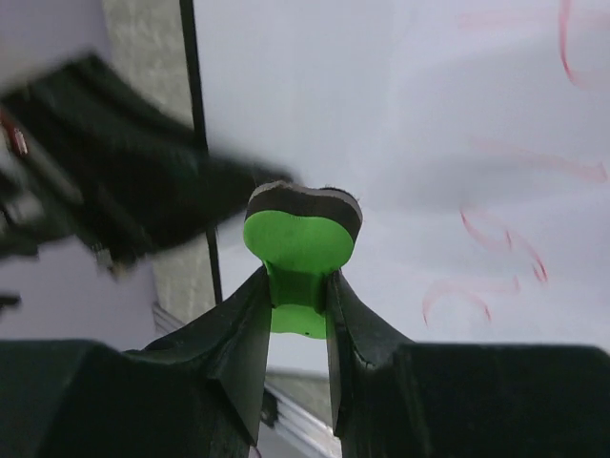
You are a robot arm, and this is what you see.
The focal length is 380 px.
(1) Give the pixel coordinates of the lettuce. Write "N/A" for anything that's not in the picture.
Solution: N/A
(2) What depth does the camera see pixel (579, 440) at, in cm?
Solution: 2.9 cm
